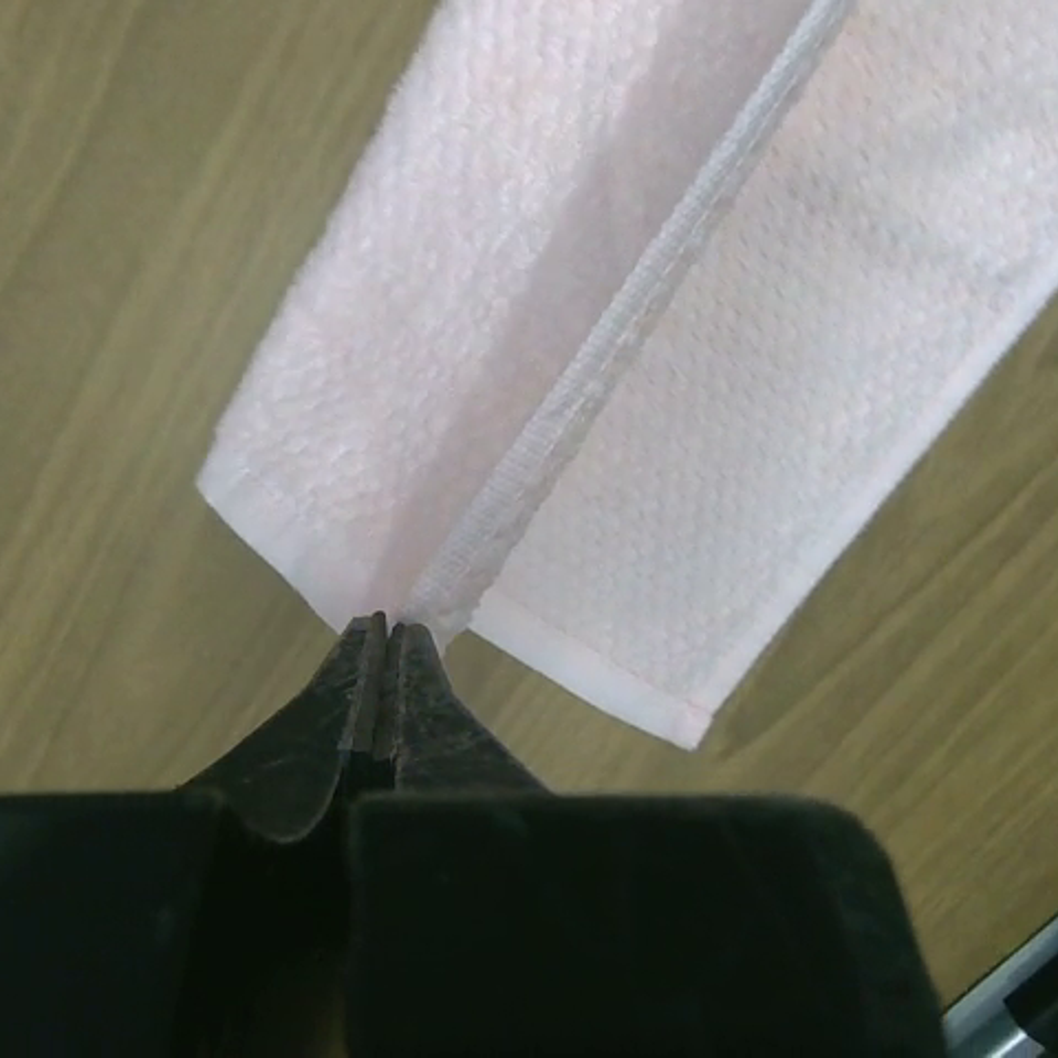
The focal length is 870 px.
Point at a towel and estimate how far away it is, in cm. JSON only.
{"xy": [611, 457], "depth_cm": 20.9}
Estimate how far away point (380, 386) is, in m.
0.21
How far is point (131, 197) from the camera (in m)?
0.20
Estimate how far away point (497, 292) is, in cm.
19.6
